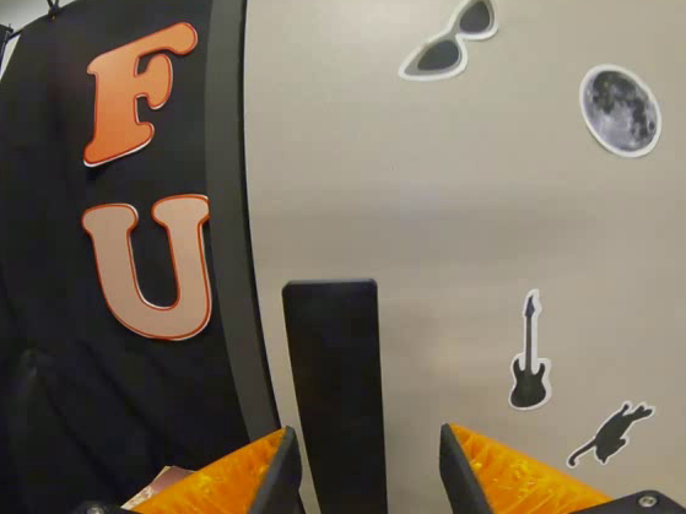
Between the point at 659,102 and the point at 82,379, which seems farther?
the point at 82,379

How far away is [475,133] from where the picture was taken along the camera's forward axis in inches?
5.95

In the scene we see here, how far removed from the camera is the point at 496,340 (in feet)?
0.537

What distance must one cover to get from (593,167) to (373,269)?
110 millimetres

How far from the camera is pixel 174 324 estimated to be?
0.680 metres

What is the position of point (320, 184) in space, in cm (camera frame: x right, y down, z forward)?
(-0.9, -3.4, 16.1)

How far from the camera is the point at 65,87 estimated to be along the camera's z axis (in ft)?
2.324

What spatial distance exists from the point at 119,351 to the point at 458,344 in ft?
2.499

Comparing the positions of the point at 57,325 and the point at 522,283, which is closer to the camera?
the point at 522,283

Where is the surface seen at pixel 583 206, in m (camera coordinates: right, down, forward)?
(0.103, -0.026, 0.151)

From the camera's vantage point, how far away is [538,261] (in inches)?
6.17

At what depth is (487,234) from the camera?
0.157 meters

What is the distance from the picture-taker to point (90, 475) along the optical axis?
59.0 cm

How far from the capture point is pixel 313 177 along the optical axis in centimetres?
16.1

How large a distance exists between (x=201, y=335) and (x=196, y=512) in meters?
0.645

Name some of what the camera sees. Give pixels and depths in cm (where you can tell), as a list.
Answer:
- dark handle (335, 396)
- shoe cabinet door (533, 212): 15.4 cm

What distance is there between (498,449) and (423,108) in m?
0.149
